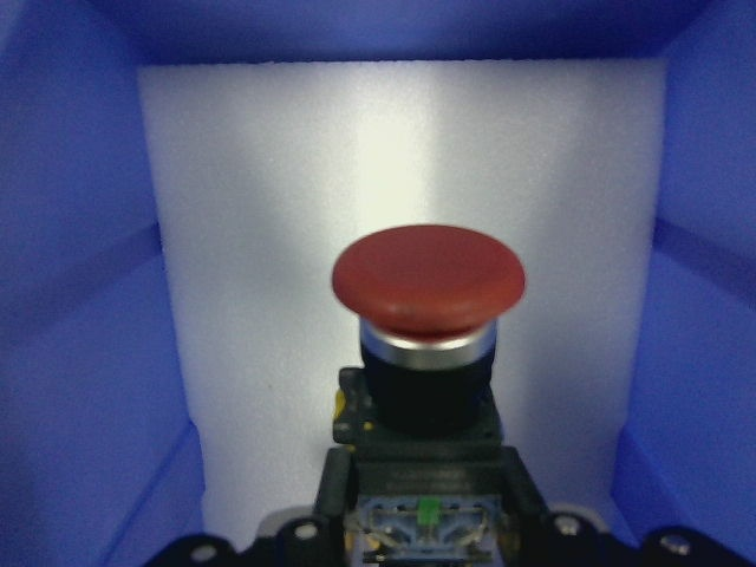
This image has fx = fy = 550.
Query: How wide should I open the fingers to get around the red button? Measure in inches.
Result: 2 in.
